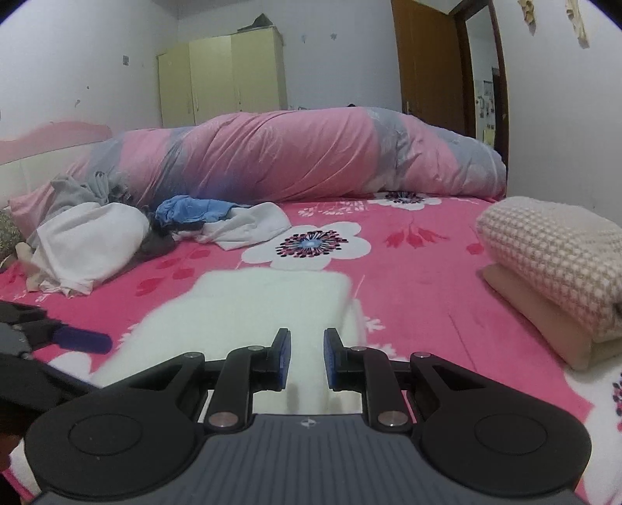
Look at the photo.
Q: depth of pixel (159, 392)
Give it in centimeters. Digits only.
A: 6.2
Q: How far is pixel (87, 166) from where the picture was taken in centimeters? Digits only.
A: 65.8
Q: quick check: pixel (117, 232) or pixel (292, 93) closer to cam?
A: pixel (117, 232)
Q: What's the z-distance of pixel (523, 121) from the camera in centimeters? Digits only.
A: 127.3
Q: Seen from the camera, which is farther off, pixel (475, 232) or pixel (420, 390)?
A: pixel (475, 232)
